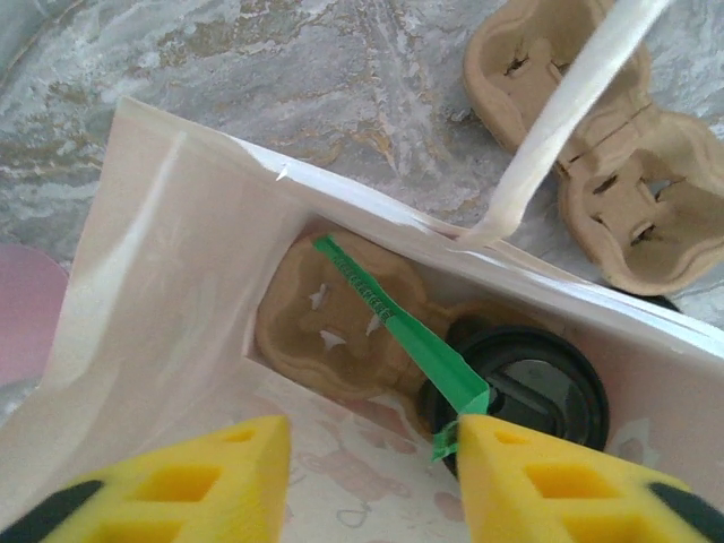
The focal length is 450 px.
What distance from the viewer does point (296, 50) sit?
1.113 feet

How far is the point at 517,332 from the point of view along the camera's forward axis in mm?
225

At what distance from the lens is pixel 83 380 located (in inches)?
3.69

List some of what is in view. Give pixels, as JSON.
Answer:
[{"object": "green stick", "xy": [390, 313]}]

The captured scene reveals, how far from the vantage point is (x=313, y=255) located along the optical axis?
11.79 inches

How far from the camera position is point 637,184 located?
321 millimetres

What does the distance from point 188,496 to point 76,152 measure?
35.9 cm

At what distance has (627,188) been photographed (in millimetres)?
321

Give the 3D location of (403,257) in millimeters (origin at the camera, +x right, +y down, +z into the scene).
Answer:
(24, -10, 298)

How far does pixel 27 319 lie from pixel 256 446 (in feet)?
0.985

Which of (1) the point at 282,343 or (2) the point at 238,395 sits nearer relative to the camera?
(2) the point at 238,395

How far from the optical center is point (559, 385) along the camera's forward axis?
213 millimetres

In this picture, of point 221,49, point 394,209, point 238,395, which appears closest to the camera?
point 394,209

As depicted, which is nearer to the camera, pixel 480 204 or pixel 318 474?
pixel 318 474

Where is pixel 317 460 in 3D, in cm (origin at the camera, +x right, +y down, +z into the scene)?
(-2.4, 9.2, 21.5)

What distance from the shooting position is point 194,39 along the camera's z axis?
0.340 m

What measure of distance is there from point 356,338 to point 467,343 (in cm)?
12.5
